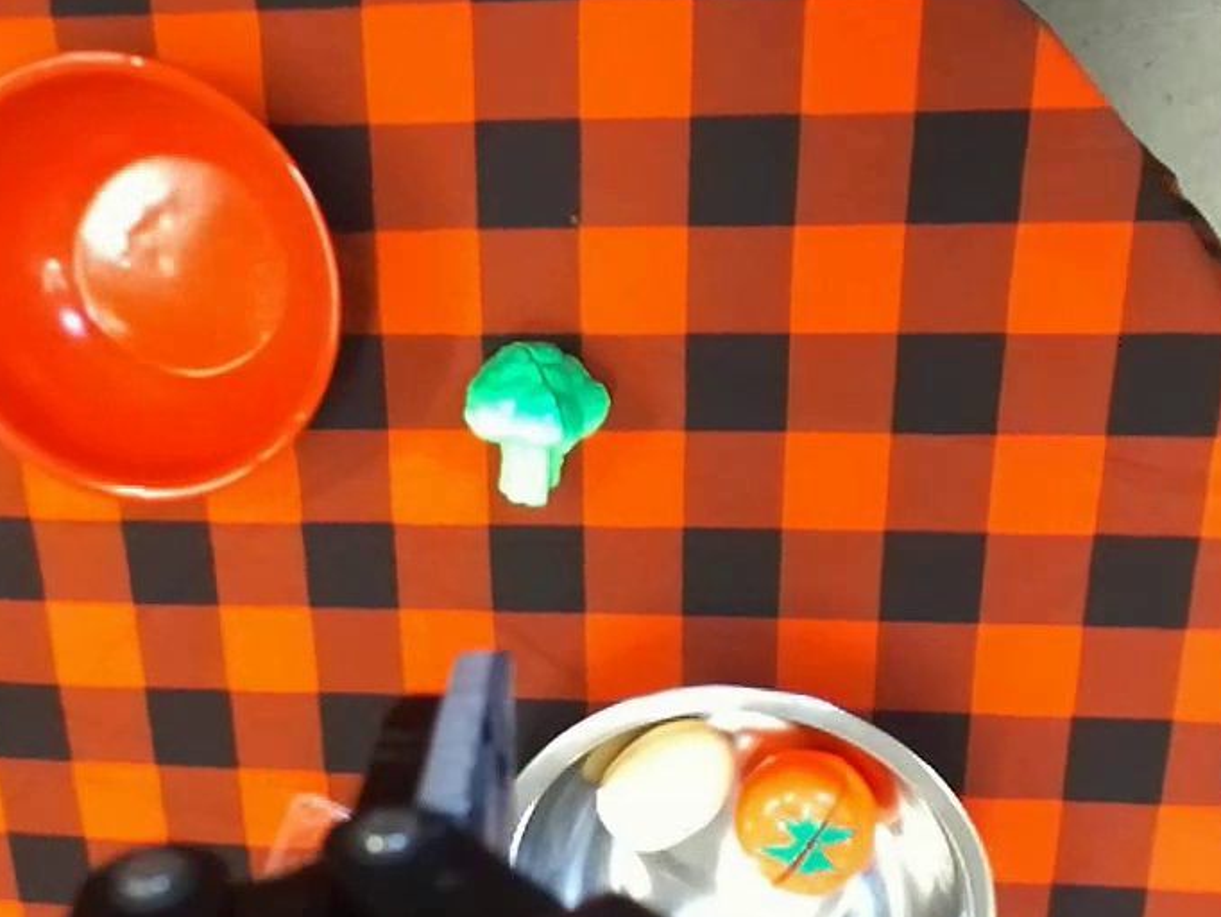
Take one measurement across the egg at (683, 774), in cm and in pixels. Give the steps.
Real span ≈ 6.3 cm
Endpoints: (607, 828), (730, 741)
Span in pixels = √((730 − 607)² + (828 − 741)²) = 151 px
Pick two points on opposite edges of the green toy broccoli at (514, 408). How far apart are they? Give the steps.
Real span ≈ 4.6 cm
Endpoints: (474, 379), (569, 449)
Span in pixels = √((569 − 474)² + (449 − 379)²) = 118 px
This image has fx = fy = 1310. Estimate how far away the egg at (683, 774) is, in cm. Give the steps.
Distance from the camera = focal length × real span / span in pixels = 1310 × 6.3 / 151 = 54.7 cm
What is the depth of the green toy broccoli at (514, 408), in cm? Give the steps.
Distance from the camera = focal length × real span / span in pixels = 1310 × 4.6 / 118 = 51.1 cm
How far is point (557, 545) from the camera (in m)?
0.55
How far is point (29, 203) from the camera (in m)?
0.51
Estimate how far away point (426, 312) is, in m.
0.52
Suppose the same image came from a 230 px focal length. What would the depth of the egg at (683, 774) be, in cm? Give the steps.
Distance from the camera = focal length × real span / span in pixels = 230 × 6.3 / 151 = 9.6 cm
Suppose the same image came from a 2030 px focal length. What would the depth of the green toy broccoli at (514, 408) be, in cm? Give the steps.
Distance from the camera = focal length × real span / span in pixels = 2030 × 4.6 / 118 = 79.1 cm
